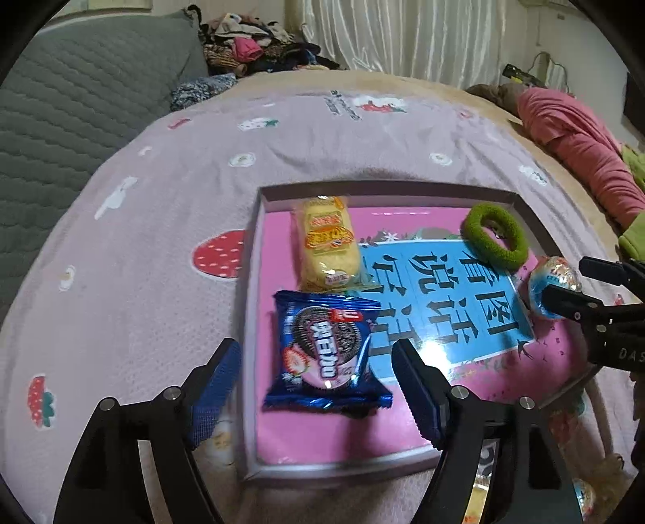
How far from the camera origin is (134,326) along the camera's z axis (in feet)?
0.524

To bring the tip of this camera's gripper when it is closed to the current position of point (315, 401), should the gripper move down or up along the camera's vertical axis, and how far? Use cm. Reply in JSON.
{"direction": "down", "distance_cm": 3.3}

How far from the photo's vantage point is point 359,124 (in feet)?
1.192

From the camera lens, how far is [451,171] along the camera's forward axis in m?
0.274

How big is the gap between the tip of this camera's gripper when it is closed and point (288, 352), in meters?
0.018

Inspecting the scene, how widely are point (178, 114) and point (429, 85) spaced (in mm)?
1081

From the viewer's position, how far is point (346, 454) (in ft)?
0.386

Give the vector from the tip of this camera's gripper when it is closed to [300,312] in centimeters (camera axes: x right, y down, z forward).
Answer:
(-1.0, -1.3, 1.8)

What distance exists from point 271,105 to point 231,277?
45.9 cm

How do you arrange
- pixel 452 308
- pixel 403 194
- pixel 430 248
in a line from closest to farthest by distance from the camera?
pixel 452 308
pixel 430 248
pixel 403 194

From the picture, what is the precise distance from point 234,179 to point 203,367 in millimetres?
240

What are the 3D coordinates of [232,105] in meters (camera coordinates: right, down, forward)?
(-0.218, -0.433, 0.493)

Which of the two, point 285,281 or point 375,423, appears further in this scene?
point 285,281

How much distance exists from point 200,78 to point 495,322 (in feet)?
4.368

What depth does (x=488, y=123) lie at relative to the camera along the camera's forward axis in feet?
1.540

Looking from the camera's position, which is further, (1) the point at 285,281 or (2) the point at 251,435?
(1) the point at 285,281

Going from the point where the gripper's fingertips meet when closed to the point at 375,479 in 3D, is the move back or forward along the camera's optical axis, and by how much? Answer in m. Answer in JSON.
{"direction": "back", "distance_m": 0.035}

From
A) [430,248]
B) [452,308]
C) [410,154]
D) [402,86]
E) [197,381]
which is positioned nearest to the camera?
[197,381]

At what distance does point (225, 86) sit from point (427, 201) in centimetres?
104.0

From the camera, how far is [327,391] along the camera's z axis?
121 mm

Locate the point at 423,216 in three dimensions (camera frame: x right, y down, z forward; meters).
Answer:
(0.106, -0.060, 0.230)

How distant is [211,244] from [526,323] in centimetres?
29.2

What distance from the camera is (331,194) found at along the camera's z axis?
0.227m

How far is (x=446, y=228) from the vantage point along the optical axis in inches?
8.70

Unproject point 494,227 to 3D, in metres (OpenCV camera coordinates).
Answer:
(0.194, -0.053, 0.221)

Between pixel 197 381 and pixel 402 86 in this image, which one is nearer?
pixel 197 381

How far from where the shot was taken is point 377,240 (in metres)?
0.213
